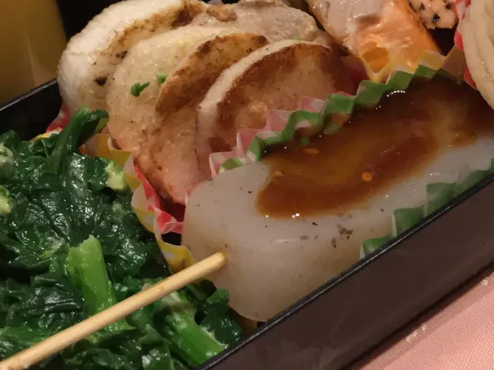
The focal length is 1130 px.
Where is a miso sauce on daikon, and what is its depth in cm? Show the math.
Pixel: (374, 149)
Edge pixels: (256, 203), (480, 99)
Size in the image = √((480 - 256)² + (203 - 99)²) = 247 px
Real size ≈ 5.9 cm
Distance = focal length × real size / size in the image = 1130 × 5.9 / 247 = 27.0 cm
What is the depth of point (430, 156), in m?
0.270
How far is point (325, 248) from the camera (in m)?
0.251
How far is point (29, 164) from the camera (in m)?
0.269
